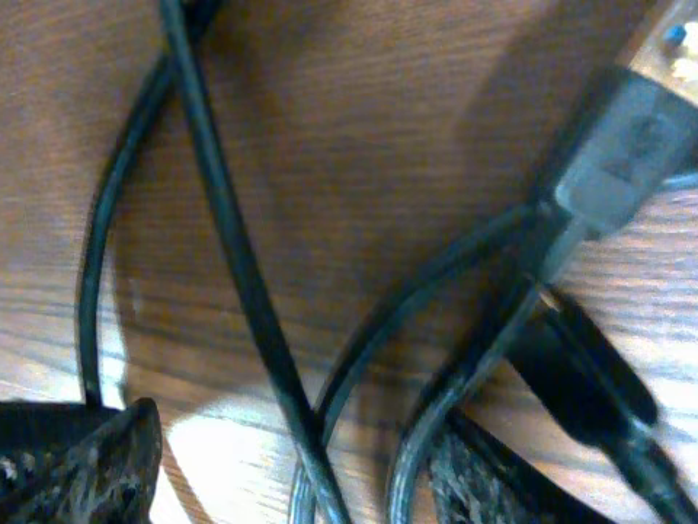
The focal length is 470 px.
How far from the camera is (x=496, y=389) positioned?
0.311ft

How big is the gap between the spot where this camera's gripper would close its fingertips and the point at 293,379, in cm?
1.6

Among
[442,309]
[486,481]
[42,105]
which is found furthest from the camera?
[42,105]

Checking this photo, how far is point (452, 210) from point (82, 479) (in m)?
0.074

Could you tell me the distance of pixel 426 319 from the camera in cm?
9.7

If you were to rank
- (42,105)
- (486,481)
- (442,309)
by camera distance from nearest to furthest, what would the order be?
(486,481)
(442,309)
(42,105)

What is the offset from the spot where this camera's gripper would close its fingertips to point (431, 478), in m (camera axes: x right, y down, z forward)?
(0.027, 0.009, 0.002)

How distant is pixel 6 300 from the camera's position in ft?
0.510

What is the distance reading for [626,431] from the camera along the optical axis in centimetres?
8.5

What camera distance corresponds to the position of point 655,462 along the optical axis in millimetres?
86

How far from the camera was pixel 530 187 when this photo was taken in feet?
0.278

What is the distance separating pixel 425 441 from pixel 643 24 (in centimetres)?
8.1

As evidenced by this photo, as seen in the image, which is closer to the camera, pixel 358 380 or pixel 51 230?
pixel 358 380

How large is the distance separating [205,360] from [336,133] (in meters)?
0.069

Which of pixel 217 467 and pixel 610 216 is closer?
pixel 610 216

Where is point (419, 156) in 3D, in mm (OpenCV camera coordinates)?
(13, -20, 91)

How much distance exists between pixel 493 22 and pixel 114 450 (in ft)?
0.303

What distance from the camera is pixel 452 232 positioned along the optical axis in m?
0.092

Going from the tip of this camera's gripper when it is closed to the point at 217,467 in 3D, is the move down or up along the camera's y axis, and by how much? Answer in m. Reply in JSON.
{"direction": "down", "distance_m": 0.024}

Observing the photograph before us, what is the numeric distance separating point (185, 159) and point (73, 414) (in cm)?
7.5

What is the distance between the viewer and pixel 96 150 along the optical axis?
12.3cm

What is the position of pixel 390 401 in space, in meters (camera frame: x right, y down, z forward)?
(0.009, 0.030, 0.104)

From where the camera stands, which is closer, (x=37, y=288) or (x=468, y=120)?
(x=468, y=120)

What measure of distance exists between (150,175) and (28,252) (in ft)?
0.208

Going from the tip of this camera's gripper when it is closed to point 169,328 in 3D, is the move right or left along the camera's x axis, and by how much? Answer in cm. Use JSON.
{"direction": "left", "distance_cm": 3.9}

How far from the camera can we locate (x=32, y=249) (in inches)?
5.64

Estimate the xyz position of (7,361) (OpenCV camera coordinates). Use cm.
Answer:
(-12.7, 3.7, 16.3)
